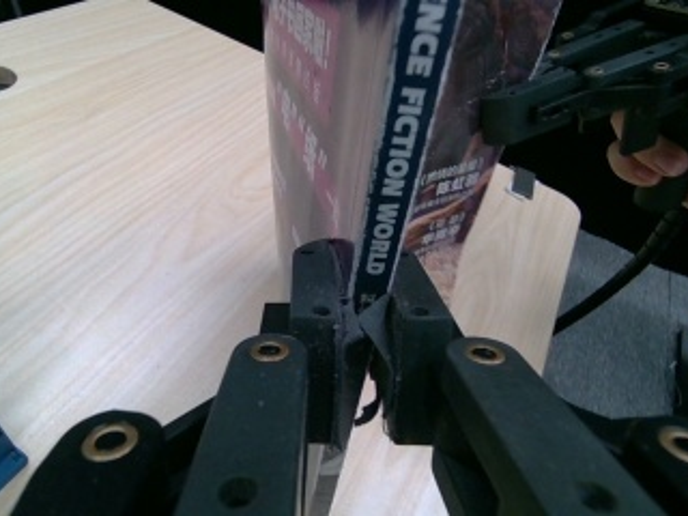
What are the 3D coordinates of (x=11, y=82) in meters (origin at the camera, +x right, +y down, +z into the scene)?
(-0.313, -0.165, 0.415)

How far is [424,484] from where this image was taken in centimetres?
24.9

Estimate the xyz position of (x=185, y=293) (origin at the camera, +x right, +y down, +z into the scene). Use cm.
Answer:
(-10.2, 2.3, 29.5)

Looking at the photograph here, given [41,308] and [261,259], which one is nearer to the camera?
[41,308]

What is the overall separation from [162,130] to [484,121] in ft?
0.97

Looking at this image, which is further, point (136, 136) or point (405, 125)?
point (136, 136)

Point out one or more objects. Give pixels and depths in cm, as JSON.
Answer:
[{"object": "magazine", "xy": [394, 138], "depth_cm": 6.9}]

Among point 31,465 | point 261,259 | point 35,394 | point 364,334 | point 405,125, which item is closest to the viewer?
point 405,125

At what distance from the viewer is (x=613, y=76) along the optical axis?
0.20 metres

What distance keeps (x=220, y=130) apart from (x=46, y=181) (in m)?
0.15

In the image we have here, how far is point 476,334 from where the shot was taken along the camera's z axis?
330mm

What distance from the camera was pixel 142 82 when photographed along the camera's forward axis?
442mm

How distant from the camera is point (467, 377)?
6.8 centimetres

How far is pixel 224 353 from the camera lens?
0.27 meters

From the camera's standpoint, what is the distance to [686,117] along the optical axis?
23.0 cm

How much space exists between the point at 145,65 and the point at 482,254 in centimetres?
38.0

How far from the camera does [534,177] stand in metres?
0.49

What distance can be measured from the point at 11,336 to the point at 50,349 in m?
0.02
